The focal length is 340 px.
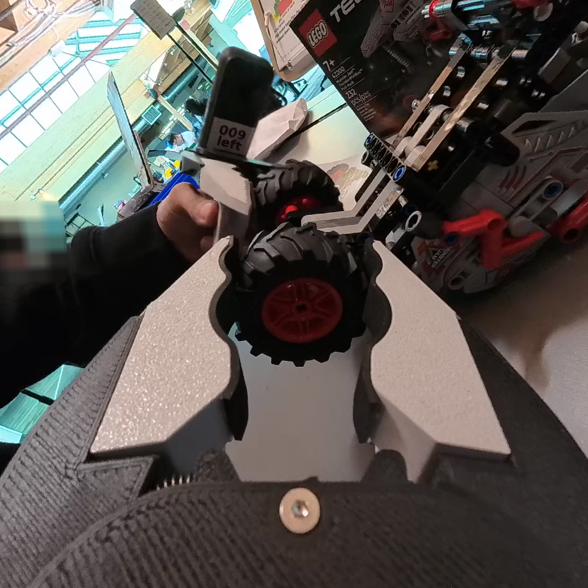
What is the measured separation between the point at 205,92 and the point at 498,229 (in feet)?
18.12

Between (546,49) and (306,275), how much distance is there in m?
0.10

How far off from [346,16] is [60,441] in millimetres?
336

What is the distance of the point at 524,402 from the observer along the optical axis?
0.230ft

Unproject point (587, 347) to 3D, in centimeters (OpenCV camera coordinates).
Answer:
(10.3, 1.8, 11.8)

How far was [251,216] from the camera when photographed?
19.0 centimetres

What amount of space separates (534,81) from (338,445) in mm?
166

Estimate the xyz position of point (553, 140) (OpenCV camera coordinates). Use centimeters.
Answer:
(8.7, -5.2, 10.9)

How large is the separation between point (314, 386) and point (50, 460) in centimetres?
15.7

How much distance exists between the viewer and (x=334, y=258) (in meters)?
0.12

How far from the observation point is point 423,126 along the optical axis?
0.440 ft

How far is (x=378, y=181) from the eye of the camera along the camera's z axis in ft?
0.48

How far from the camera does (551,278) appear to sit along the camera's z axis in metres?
0.14

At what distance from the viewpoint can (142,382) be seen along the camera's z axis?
7.5cm

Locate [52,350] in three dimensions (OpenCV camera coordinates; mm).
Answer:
(-245, 55, 357)

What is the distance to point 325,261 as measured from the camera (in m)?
0.11

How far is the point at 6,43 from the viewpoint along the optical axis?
4.16 m

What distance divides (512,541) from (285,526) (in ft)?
0.10
